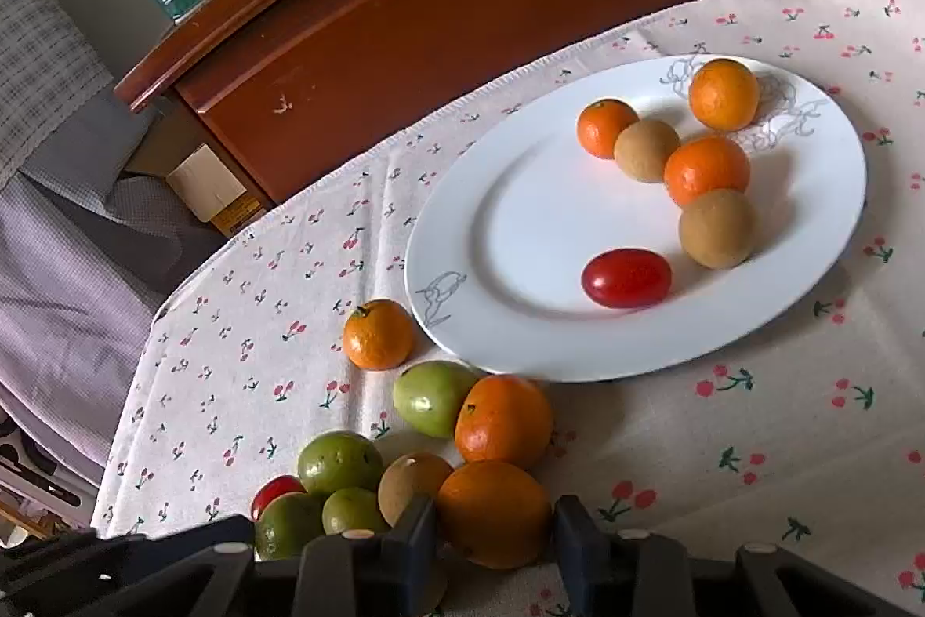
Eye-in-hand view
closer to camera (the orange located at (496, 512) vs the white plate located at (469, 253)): orange
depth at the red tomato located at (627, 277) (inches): 7
